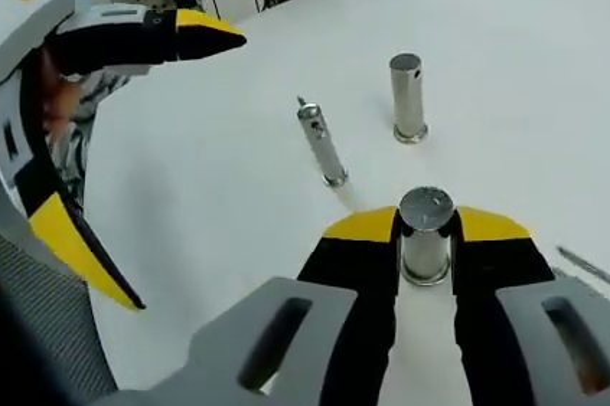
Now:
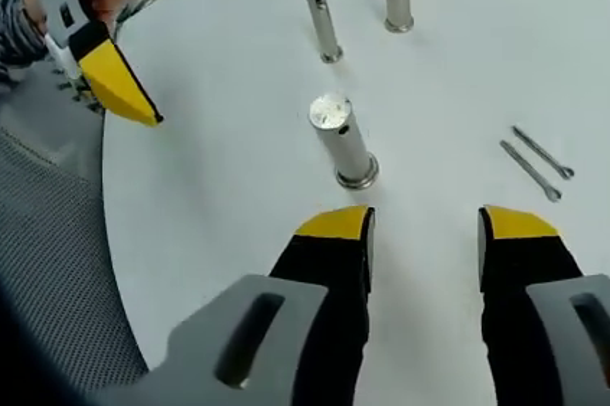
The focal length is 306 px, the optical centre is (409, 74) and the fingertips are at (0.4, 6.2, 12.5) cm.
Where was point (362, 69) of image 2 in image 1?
[375, 195]
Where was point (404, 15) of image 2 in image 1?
[416, 122]
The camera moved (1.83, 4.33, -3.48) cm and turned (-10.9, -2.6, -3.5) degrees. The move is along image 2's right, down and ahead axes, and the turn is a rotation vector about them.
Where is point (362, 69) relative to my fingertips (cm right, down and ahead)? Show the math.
Same point in image 1: (375, 195)
Lens distortion: too large to triangulate
Estimated depth ≈ 23.2 cm
Right of the camera = (x - centre x) · depth / focal length = (362 - 409) · 23.2 / 306 = -3.6 cm
Down from the camera = (y - centre y) · depth / focal length = (69 - 74) · 23.2 / 306 = -0.4 cm
Offset = (right, down, depth) - fingertips = (-3.6, -0.4, 23.2) - (0.4, 6.2, 12.5) = (-4.0, -6.6, 10.7) cm
Is that point where the fingertips would close? no
